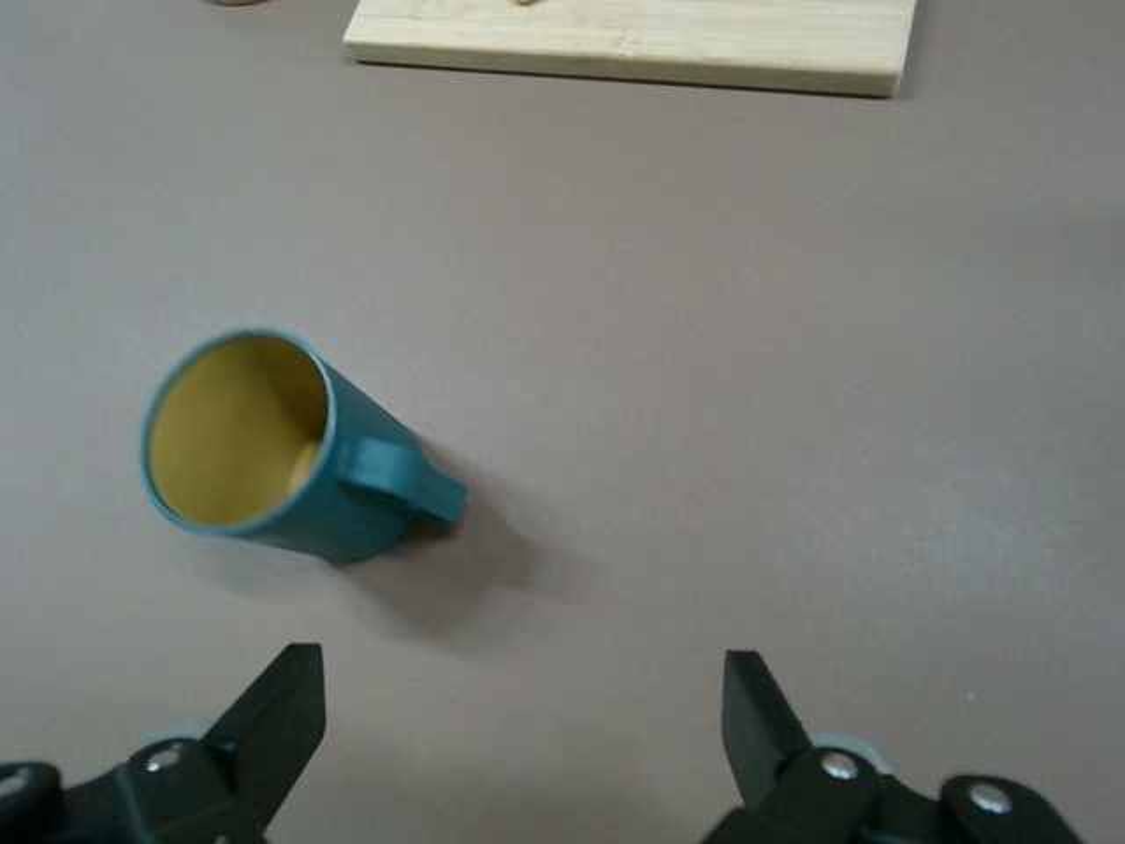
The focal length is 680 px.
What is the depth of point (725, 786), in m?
0.27
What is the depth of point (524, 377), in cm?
34.1
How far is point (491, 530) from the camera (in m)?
0.32
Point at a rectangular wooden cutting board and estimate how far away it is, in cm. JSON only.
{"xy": [786, 44], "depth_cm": 35.5}
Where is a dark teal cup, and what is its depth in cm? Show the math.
Position in the image: (264, 449)
Opposite edges: (171, 376), (382, 551)
Size in the image = √((382 - 171)² + (551 - 376)²) = 274 px
True size ≈ 11.5 cm
Distance = focal length · true size / size in the image = 680 · 11.5 / 274 = 28.5 cm
